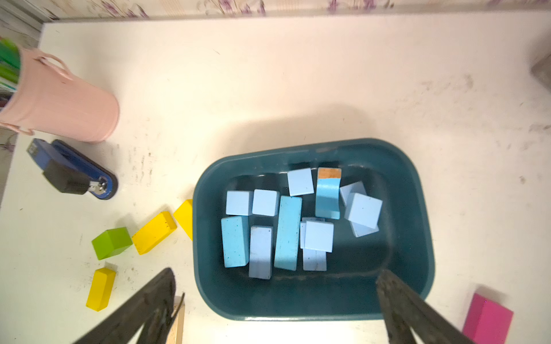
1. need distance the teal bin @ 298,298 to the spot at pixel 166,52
roughly 0.412 metres
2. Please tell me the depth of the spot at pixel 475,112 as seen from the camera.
roughly 0.252 metres
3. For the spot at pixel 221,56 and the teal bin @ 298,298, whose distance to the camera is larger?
the spot at pixel 221,56
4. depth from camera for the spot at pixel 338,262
roughly 0.253 metres
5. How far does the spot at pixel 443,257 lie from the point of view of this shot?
roughly 0.237 metres
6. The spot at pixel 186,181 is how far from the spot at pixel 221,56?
roughly 0.199 metres
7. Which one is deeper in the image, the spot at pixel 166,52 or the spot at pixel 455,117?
the spot at pixel 166,52
